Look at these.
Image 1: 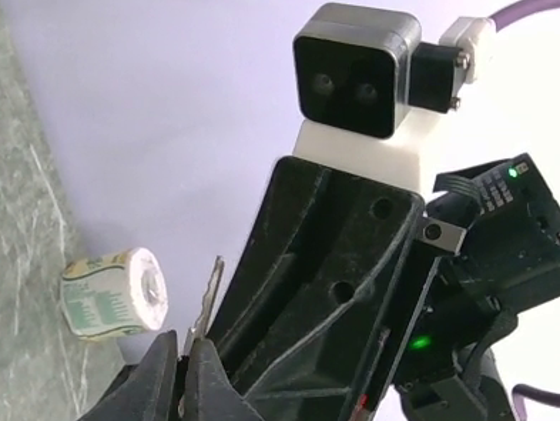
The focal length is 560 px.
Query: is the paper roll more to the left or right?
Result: left
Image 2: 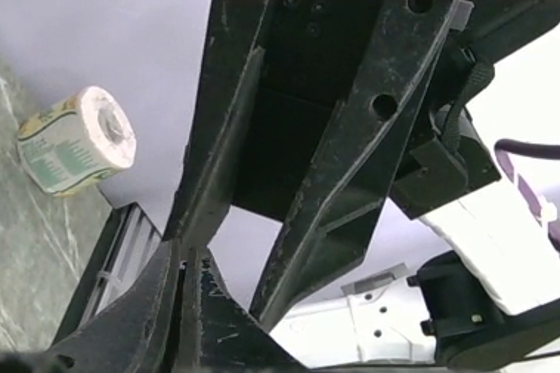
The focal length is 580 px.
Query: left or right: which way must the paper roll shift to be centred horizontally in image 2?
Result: right
